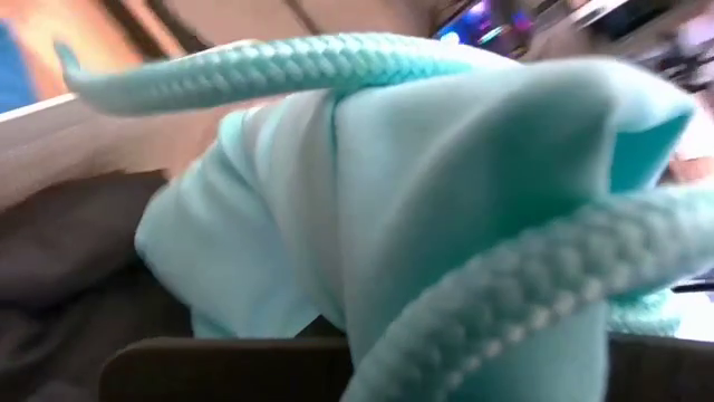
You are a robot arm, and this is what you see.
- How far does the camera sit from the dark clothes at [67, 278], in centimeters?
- 20.9 centimeters
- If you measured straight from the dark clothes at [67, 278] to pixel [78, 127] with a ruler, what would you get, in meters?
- 0.088 meters
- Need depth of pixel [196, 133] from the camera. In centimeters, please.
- 34.3 centimeters
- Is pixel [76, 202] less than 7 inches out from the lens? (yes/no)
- no
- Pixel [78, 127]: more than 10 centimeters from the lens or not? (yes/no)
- yes
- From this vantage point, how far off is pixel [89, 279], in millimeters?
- 222 millimeters
